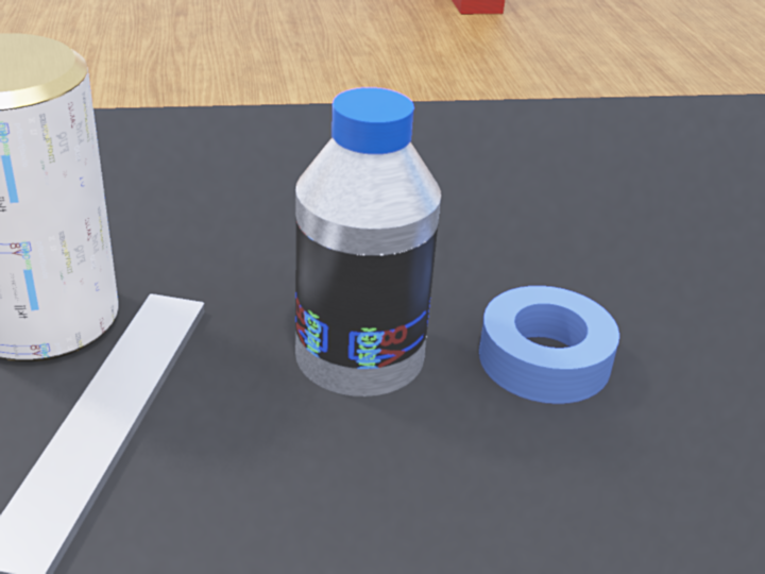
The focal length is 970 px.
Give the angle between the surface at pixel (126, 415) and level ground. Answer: 0°.
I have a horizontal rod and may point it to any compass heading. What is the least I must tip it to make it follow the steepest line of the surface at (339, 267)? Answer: 90°.
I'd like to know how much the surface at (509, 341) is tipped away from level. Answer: 0°.
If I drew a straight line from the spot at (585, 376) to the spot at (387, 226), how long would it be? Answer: 11.1cm.
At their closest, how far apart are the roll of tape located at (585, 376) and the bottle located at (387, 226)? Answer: 2.5cm.
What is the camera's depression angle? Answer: 35°.
